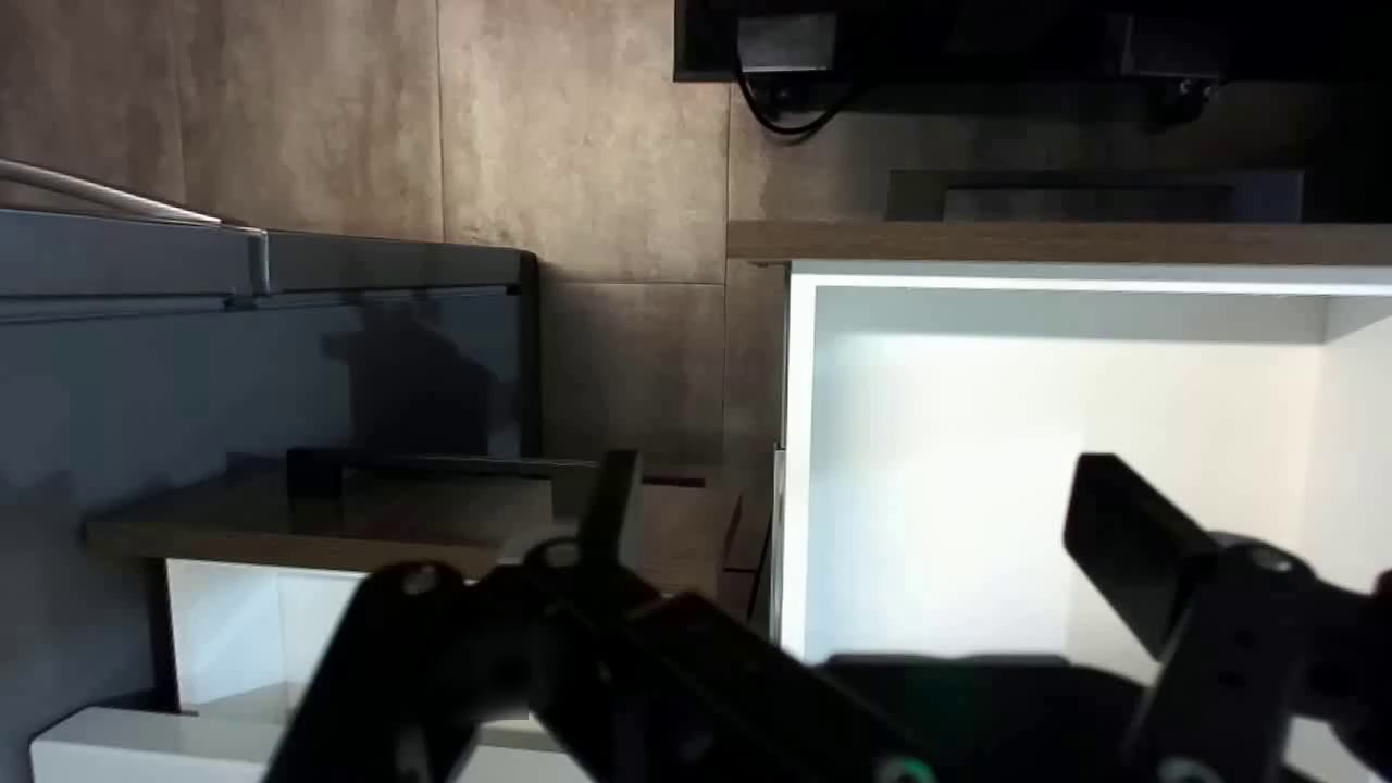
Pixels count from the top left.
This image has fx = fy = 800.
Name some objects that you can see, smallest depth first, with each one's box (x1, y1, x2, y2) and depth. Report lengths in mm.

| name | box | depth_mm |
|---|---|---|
| white open drawer | [774, 261, 1392, 682] | 502 |
| gray refrigerator | [0, 160, 542, 781] | 540 |
| white cabinet | [30, 560, 588, 783] | 561 |

